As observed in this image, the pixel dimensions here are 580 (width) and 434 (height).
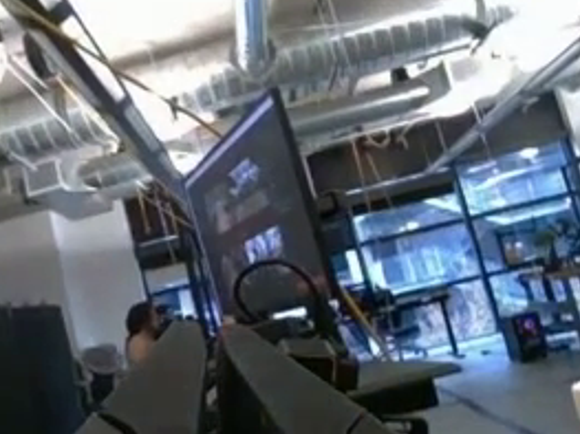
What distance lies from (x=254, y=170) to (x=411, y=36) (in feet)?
12.784

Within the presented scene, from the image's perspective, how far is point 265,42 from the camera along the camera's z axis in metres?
4.668

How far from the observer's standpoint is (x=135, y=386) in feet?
0.259

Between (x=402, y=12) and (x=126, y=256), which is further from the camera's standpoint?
(x=126, y=256)

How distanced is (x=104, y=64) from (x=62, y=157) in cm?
227.4

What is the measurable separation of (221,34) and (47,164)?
1742 mm

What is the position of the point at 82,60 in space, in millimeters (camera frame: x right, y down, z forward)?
(-904, -686, 3029)

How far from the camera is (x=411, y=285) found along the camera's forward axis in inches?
222.17

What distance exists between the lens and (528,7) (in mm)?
4915

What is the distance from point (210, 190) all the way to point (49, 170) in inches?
160.77

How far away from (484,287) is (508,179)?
839 millimetres

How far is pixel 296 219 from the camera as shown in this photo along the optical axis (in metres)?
1.239

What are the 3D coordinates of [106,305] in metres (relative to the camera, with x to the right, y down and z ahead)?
(-1.350, 0.652, 5.135)

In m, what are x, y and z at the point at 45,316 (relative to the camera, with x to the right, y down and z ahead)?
(-1.845, 0.753, 5.173)

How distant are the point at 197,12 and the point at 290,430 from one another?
14.303 feet

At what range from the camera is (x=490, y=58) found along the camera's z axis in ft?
18.951

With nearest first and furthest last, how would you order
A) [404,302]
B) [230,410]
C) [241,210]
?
[230,410] < [241,210] < [404,302]

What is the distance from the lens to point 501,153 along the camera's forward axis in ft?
19.156

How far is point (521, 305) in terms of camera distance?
5645 millimetres

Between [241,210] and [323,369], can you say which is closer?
[323,369]

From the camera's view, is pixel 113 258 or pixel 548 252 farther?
pixel 548 252

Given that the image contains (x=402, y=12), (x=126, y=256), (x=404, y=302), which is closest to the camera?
(x=402, y=12)

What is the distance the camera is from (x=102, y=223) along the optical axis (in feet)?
17.316
